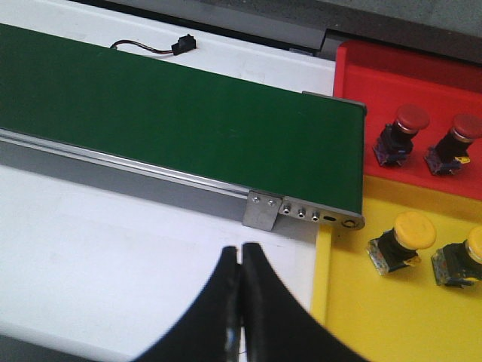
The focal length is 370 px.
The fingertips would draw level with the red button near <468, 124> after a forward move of 12.4 inches.
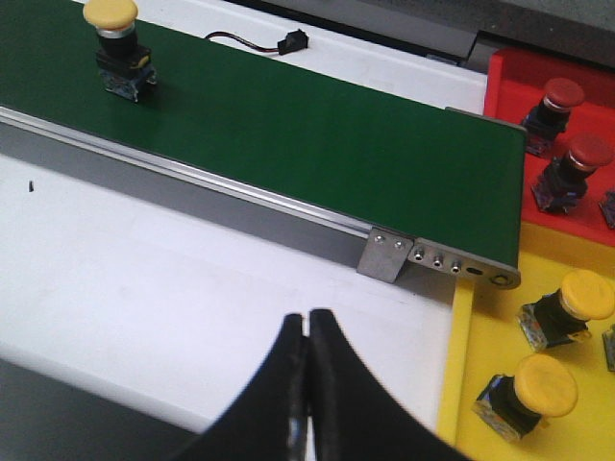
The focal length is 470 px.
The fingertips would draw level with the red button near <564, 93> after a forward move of 14.5 inches.
